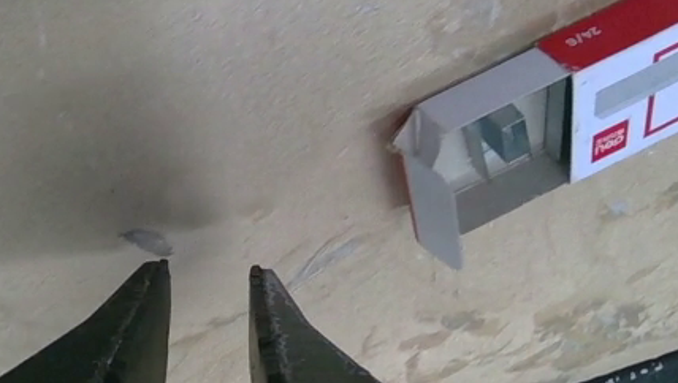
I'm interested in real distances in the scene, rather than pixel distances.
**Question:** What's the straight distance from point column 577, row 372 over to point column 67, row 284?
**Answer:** about 22.5 cm

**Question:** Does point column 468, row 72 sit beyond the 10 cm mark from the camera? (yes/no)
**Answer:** yes

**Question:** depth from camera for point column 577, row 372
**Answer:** about 30.1 cm

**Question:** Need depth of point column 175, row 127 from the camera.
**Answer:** about 13.8 cm

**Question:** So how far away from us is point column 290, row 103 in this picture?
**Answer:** about 14.7 cm

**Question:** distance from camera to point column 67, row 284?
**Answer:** about 15.3 cm

